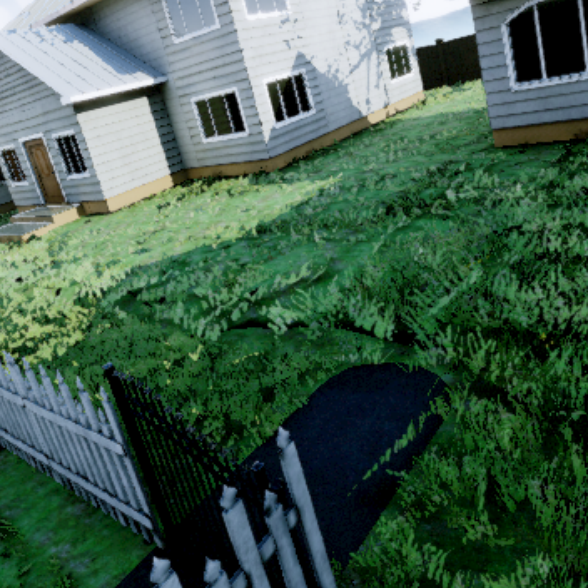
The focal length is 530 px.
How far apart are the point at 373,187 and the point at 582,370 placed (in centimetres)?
655

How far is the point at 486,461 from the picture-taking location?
3.70m

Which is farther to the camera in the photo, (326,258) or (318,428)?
(326,258)

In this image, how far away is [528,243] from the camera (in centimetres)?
622

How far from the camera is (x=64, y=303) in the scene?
347 inches

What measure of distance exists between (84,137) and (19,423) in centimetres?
1121

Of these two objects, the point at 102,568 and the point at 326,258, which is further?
the point at 326,258

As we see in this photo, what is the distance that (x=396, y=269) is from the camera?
6810 millimetres

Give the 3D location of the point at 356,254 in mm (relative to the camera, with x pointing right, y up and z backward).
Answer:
(876, 598, -7561)

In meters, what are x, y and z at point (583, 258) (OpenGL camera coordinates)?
(2.91, 0.40, -5.43)

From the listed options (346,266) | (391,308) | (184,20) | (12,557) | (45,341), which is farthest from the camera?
(184,20)

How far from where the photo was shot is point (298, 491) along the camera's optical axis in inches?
109

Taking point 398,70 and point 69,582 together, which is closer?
point 69,582

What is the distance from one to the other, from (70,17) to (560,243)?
17.6m

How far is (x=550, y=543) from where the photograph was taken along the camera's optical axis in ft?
10.7

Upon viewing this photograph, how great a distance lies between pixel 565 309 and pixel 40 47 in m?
15.8

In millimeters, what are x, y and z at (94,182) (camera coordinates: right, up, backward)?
(-5706, 3217, -14838)

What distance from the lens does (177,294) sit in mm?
7935

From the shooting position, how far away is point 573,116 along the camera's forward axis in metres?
9.70

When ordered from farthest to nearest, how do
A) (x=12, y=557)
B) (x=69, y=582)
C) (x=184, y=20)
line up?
(x=184, y=20) → (x=12, y=557) → (x=69, y=582)

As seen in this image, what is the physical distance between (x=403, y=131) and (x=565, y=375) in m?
12.9

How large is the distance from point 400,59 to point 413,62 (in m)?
1.00

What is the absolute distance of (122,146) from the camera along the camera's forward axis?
15.1 meters
